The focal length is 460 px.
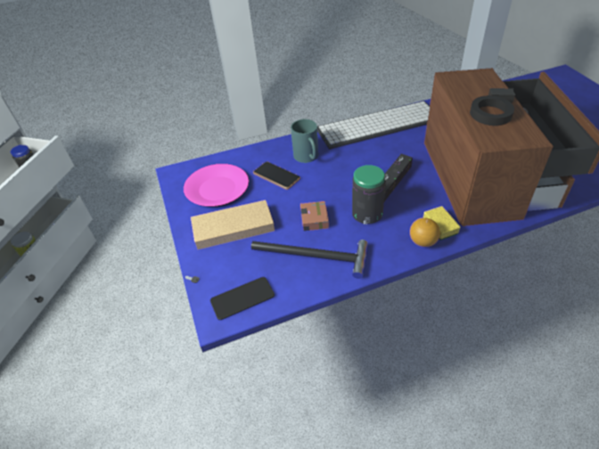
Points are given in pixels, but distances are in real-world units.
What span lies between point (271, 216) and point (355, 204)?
0.814 feet

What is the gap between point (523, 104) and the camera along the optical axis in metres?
1.409

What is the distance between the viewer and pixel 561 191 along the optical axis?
1210mm

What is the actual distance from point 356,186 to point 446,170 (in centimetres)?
31.7

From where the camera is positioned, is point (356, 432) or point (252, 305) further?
point (356, 432)

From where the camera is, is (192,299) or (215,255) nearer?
(192,299)

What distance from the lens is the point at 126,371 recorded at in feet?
5.777

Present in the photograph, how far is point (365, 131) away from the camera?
156.3 centimetres

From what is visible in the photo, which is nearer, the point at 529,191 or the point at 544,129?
the point at 529,191

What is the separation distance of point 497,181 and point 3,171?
5.729 ft

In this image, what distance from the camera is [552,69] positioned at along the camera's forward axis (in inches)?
71.55

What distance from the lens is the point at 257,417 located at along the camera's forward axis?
1.595m

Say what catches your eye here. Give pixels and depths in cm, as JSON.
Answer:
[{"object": "phone", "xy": [276, 175], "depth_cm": 144.4}, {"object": "sponge", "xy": [443, 222], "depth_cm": 122.4}, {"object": "mug", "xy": [305, 142], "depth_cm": 143.2}]

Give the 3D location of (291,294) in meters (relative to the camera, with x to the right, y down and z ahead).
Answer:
(-0.018, 0.172, 1.133)

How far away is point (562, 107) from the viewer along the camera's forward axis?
1.242 meters

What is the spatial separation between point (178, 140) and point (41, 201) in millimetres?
980

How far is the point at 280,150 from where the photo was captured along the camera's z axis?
154.6cm

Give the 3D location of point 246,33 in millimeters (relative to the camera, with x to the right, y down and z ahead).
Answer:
(-263, -958, 2329)
